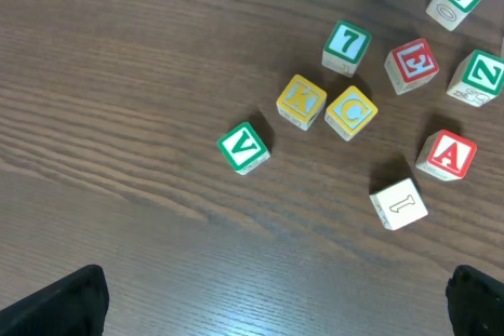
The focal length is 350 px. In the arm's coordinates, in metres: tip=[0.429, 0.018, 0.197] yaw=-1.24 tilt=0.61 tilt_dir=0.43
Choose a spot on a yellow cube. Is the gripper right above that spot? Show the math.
Yellow cube: at (352, 111)
Where the gripper would land: (287, 239)
Offset right in the picture ≈ 0.050 m
Offset up in the picture ≈ 0.100 m
Picture right, in the arm's axes = (cos(yaw), sin(yaw)) = (cos(-1.24), sin(-1.24)) = (0.325, -0.946)
Picture up, in the arm's axes = (-sin(yaw), cos(yaw)) = (0.946, 0.325)
Move = offset right × picture right + offset up × picture up = 0.050 × (0.325, -0.946) + 0.100 × (0.946, 0.325) = (0.111, -0.015) m
New position = tip + move = (0.429, 0.018) + (0.111, -0.015) = (0.540, 0.003) m
Length of the move = √(0.111² + (-0.015)²) = 0.112 m
Lined up (within 0.02 m)? 0.112 ≥ 0.02, so no
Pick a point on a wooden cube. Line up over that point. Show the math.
Wooden cube: at (412, 66)
Where the gripper would land: (287, 239)
Offset right in the picture ≈ 0.097 m
Offset up in the picture ≈ 0.136 m
Picture right, in the arm's axes = (cos(yaw), sin(yaw)) = (cos(-1.24), sin(-1.24)) = (0.325, -0.946)
Picture up, in the arm's axes = (-sin(yaw), cos(yaw)) = (0.946, 0.325)
Move = offset right × picture right + offset up × picture up = 0.097 × (0.325, -0.946) + 0.136 × (0.946, 0.325) = (0.160, -0.048) m
New position = tip + move = (0.429, 0.018) + (0.160, -0.048) = (0.589, -0.030) m
Length of the move = √(0.160² + (-0.048)²) = 0.167 m
Lined up before the move (within 0.02 m)? 0.167 ≥ 0.02, so no
